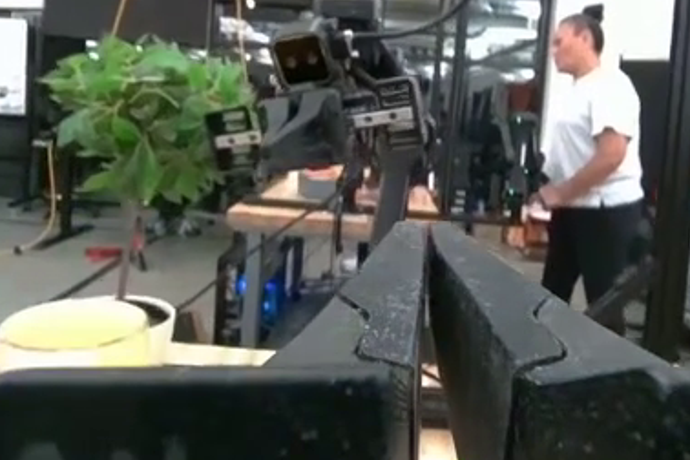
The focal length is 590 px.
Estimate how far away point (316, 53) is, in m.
0.48
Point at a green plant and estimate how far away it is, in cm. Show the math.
Position in the image: (137, 92)
Edge pixels: (116, 195), (161, 43)
Size in the image = √((161 − 116)² + (195 − 43)²) = 159 px
True size ≈ 16.7 cm
Depth = focal length × true size / size in the image = 590 × 16.7 / 159 = 62.0 cm
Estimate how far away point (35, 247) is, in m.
4.09
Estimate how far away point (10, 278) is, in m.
3.50
